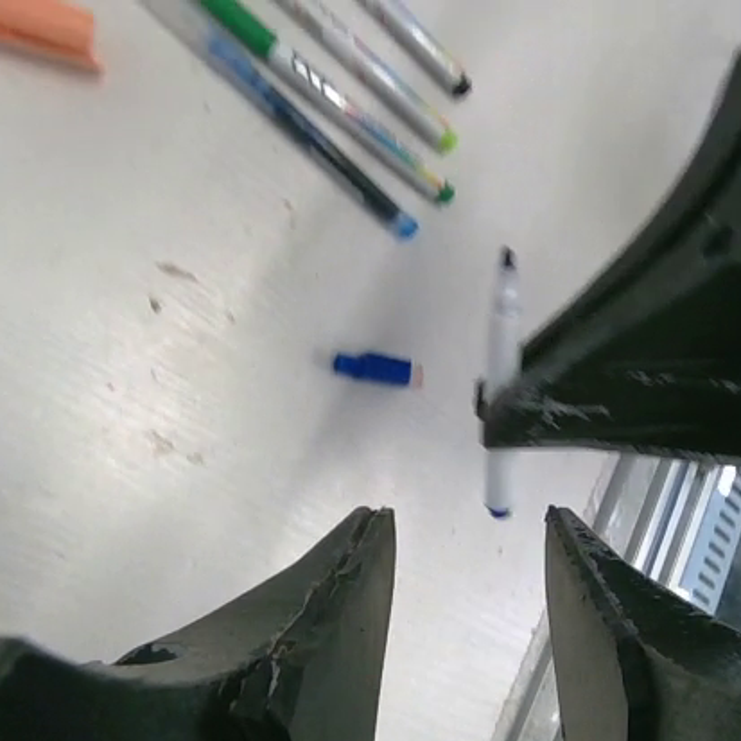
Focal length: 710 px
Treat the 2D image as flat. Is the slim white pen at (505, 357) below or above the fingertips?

above

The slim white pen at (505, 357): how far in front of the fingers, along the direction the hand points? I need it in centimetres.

5.7 centimetres

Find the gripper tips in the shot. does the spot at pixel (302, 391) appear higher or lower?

higher

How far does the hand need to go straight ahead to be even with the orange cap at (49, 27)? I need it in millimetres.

176 millimetres

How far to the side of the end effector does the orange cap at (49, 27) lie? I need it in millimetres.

145 millimetres to the left

